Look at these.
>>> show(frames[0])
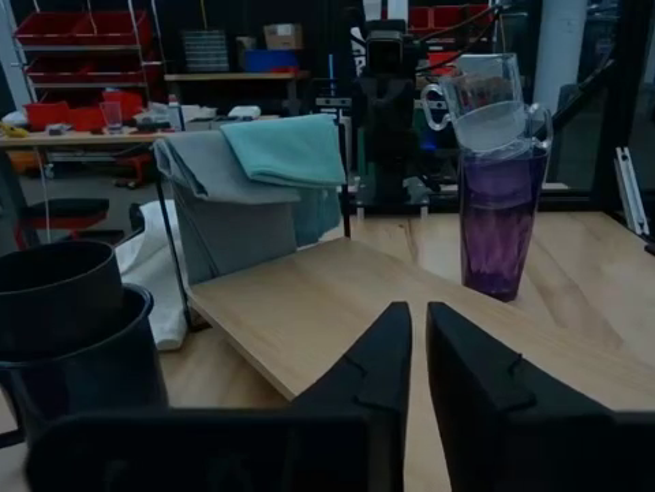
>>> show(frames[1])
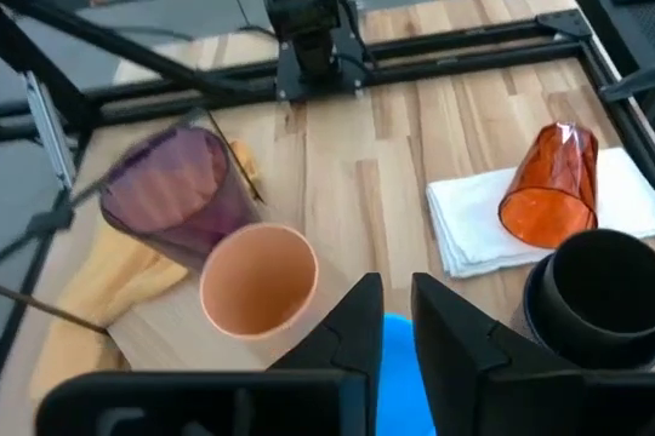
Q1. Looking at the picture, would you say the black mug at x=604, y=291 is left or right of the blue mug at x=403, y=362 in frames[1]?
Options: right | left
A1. right

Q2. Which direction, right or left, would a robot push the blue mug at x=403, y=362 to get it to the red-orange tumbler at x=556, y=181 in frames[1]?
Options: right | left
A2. right

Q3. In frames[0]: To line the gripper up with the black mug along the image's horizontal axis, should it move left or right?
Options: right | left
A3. left

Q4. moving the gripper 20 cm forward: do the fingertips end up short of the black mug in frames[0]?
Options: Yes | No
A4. No

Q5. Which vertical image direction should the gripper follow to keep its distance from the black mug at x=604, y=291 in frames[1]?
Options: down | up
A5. up

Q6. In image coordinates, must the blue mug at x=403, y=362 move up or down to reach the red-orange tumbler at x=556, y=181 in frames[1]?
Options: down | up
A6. up

